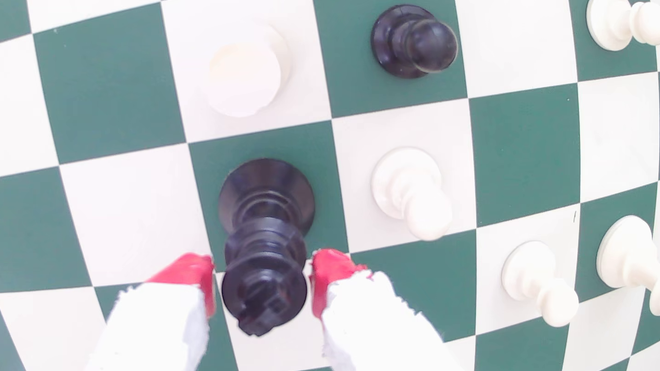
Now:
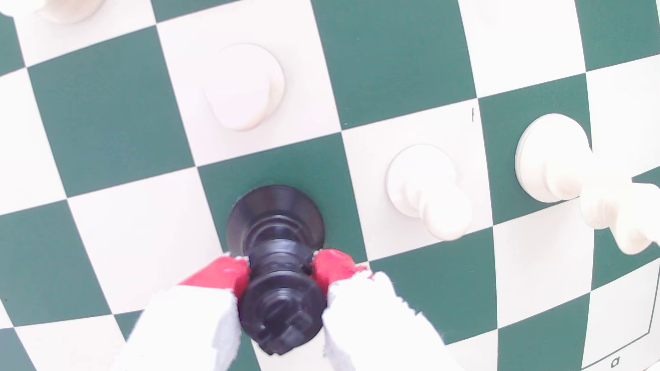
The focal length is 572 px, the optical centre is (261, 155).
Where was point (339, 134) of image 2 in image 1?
[474, 226]
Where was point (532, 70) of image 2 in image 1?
[622, 179]
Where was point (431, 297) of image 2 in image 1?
[515, 361]
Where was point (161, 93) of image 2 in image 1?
[329, 177]
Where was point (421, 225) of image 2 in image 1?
[521, 303]
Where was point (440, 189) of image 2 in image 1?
[556, 281]
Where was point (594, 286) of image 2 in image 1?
[633, 353]
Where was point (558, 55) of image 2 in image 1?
[641, 168]
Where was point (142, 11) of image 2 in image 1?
[322, 98]
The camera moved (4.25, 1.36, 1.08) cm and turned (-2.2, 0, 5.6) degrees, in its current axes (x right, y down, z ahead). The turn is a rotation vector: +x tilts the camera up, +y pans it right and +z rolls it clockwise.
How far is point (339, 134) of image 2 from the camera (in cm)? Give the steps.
Same point in image 1: (474, 226)
Lens distortion: too large to triangulate
Depth by eye ≈ 14.0 cm
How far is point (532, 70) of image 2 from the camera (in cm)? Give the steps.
Same point in image 1: (622, 179)
Lens distortion: too large to triangulate
Depth by eye ≈ 13.4 cm
